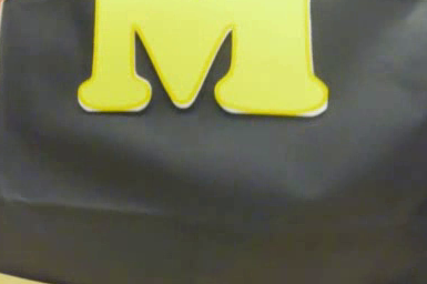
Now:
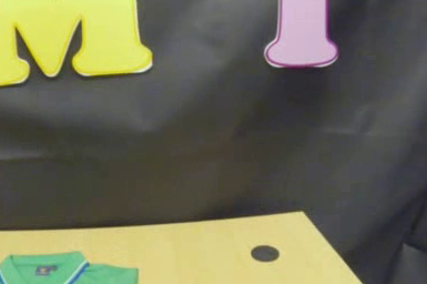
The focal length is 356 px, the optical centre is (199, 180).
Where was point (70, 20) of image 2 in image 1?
[215, 30]
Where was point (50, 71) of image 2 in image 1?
[181, 99]
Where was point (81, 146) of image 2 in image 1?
[215, 206]
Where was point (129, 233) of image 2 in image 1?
out of view
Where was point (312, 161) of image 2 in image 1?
out of view
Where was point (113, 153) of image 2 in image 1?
[257, 220]
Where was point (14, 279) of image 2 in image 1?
out of view
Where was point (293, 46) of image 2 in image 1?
out of view
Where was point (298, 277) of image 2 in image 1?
out of view
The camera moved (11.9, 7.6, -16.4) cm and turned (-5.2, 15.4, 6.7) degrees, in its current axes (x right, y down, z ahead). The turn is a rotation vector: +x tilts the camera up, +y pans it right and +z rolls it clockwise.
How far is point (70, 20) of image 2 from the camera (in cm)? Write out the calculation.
Same point in image 1: (215, 30)
Lens distortion: too large to triangulate
Estimated depth ≈ 56.5 cm
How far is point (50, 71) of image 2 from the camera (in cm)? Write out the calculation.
Same point in image 1: (181, 99)
Lens distortion: too large to triangulate
Estimated depth ≈ 59.9 cm
